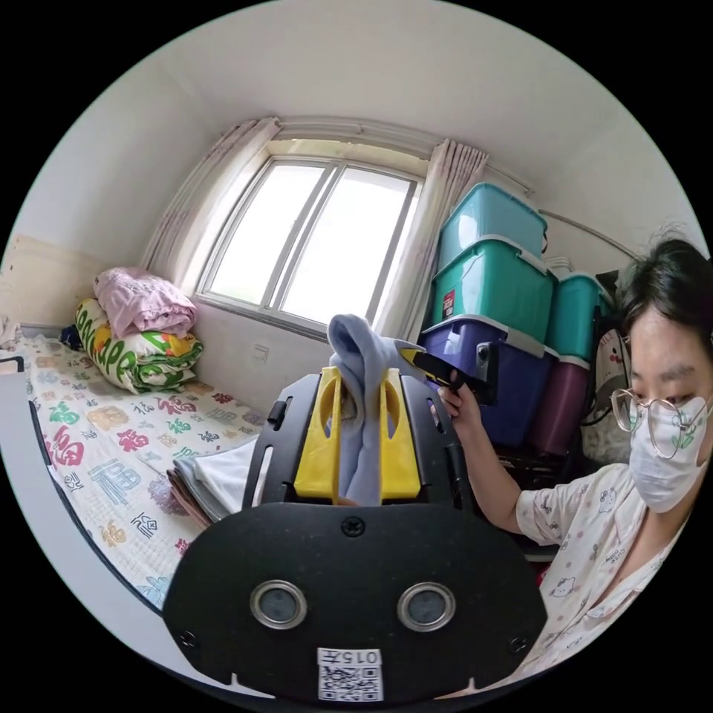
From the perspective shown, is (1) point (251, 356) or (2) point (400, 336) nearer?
(2) point (400, 336)

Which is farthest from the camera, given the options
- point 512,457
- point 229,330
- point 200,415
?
point 229,330

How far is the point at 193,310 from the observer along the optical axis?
49.87 inches

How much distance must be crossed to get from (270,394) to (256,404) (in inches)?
6.04

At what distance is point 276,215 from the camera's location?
1645mm

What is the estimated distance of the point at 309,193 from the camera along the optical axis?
5.278 feet

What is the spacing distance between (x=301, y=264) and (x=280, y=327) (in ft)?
2.126

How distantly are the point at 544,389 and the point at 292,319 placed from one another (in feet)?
5.434

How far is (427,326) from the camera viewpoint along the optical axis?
1169mm

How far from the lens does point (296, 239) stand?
64.14 inches

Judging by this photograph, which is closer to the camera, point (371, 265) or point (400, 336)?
point (400, 336)

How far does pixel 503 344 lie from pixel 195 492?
114.0 centimetres

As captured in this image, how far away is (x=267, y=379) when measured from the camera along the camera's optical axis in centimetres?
144.2

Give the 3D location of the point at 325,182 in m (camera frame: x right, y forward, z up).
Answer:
(-0.322, 1.578, 1.794)

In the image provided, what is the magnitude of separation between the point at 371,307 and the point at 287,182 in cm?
168.2

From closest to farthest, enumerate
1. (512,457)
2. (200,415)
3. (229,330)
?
(512,457)
(200,415)
(229,330)

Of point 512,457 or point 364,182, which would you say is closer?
point 512,457

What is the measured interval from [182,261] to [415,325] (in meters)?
1.987

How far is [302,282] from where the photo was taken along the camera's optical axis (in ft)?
5.482

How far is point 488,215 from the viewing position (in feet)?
2.194

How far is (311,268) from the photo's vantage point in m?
1.658

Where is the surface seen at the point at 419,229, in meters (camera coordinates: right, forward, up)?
(0.401, 1.171, 0.882)

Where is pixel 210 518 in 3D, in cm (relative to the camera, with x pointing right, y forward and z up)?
(-43.7, 41.8, -45.5)
